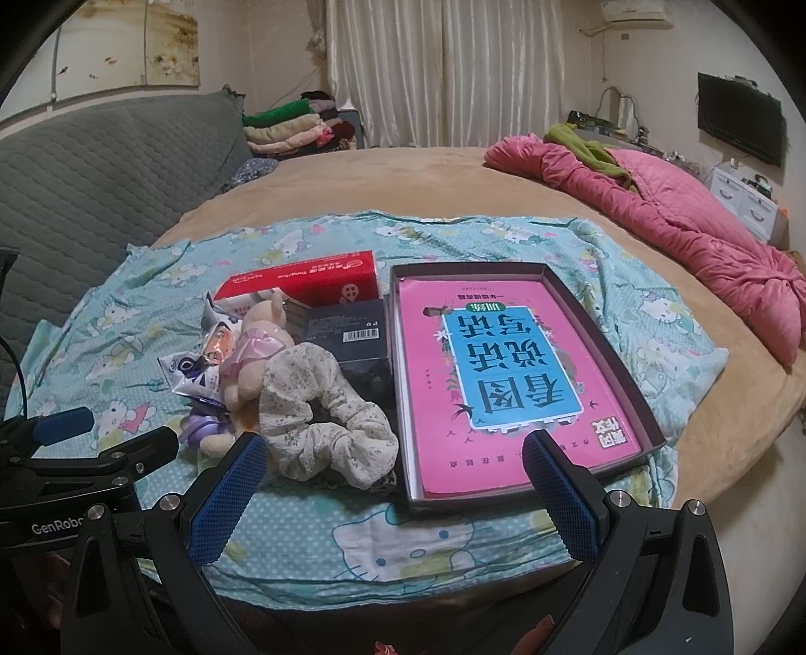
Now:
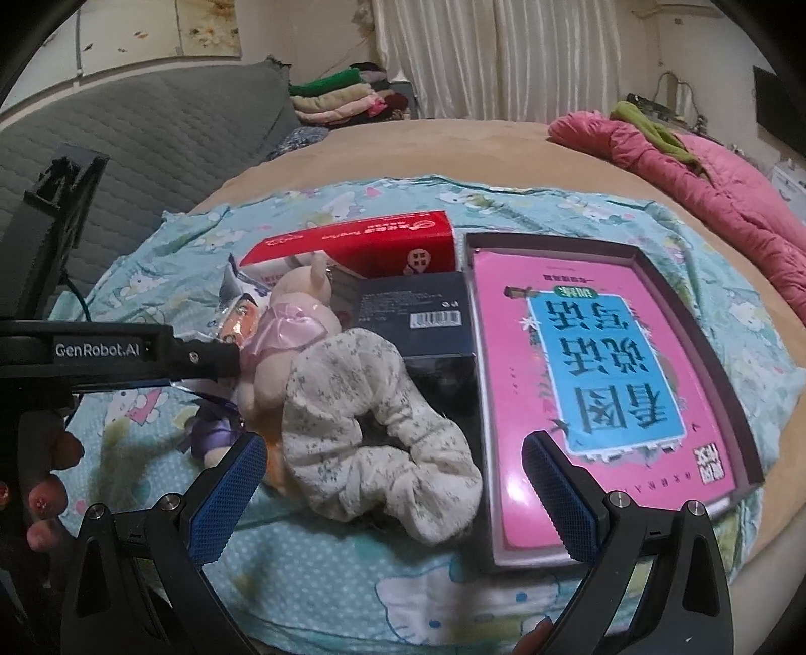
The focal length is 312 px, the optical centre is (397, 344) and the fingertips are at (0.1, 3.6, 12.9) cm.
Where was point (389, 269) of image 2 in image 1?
[328, 300]
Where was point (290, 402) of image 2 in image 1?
[265, 390]
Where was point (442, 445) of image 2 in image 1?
[367, 418]
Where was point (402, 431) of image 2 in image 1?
[340, 411]
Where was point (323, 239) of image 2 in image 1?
[278, 278]
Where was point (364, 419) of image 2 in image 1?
[313, 403]
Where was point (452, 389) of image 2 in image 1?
[379, 384]
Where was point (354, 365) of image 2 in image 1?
[305, 365]
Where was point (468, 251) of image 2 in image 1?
[395, 280]
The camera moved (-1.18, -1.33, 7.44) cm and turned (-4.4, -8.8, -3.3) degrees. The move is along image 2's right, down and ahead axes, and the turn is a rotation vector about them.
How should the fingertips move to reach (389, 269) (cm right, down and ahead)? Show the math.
Same point in image 1: (328, 300)
Lens distortion: small
Without the rotation = (328, 300) rotated by (4.4, 8.8, 3.3) degrees = (380, 274)
Disparity in x = 380 - 389 = -9 px, too small to triangulate
Depth by eye ≈ 22.3 cm
Right of the camera = (x - centre x) × depth / focal length = (389 - 397) × 22.3 / 312 = -0.6 cm
Down from the camera = (y - centre y) × depth / focal length = (269 - 344) × 22.3 / 312 = -5.4 cm
From the fingertips = (right, down, depth) - fingertips = (-0.6, -5.4, 22.3) - (0.1, 3.6, 12.9) = (-0.7, -9.0, 9.4) cm
Would closing now pinch that exact spot? no
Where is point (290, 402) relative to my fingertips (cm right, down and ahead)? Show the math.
Same point in image 1: (265, 390)
Lens distortion: small
Without the rotation = (265, 390) rotated by (4.4, 8.8, 3.3) degrees = (318, 358)
Disparity in y = 358 - 402 = -44 px
Pixels from centre = 358 - 344 = 14 px
Depth = (focal length × move down - pixels from centre × move ahead) / disparity = (312 × (-1.33) - 14 × 7.44) / (-44) = (-414.96 - 104.16) / (-44) = -519.12 / (-44) = 11.8 cm
Right of the camera ≈ -4.3 cm
Down from the camera ≈ 2.3 cm
From the fingertips = (right, down, depth) - fingertips = (-4.3, 2.3, 11.8) - (0.1, 3.6, 12.9) = (-4.4, -1.3, -1.1) cm
Would closing now pinch that exact spot? maybe
